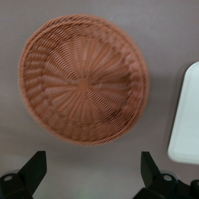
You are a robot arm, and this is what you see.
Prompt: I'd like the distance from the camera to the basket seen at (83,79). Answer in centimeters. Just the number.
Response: 39.4

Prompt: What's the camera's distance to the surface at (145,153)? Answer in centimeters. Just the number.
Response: 13.7

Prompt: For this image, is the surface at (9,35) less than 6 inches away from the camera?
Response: No

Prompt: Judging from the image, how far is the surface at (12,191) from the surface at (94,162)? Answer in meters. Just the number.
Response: 0.419

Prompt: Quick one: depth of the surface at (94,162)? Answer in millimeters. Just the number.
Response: 484

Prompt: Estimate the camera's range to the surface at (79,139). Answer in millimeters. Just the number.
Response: 408

